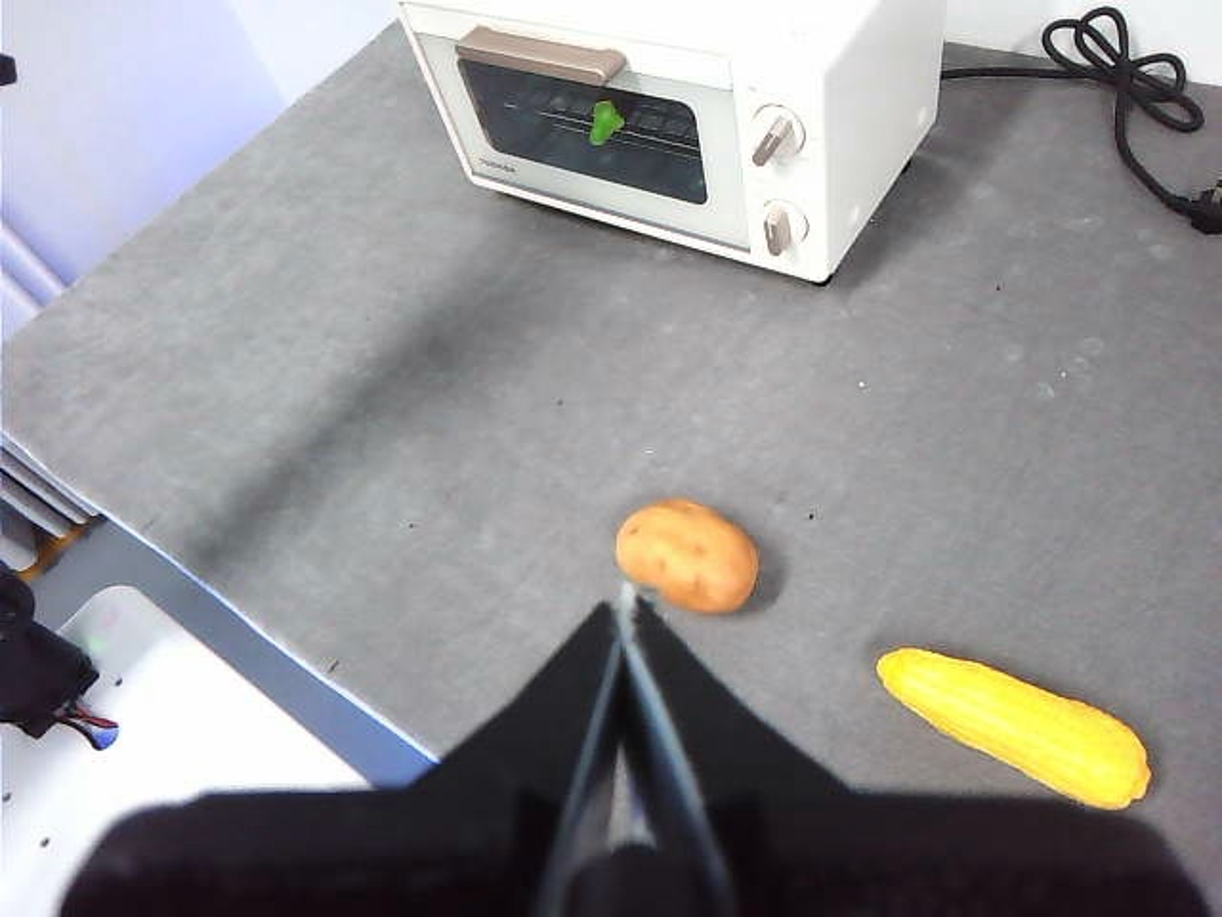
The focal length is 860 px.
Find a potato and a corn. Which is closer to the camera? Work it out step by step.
Potato: pixel (676, 545), depth ≈ 50.9 cm
Corn: pixel (1072, 746), depth ≈ 42.4 cm
Depths: 42.4 < 50.9
Answer: corn
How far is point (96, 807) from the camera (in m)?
0.536
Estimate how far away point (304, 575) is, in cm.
61.3
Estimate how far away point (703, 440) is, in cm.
61.4
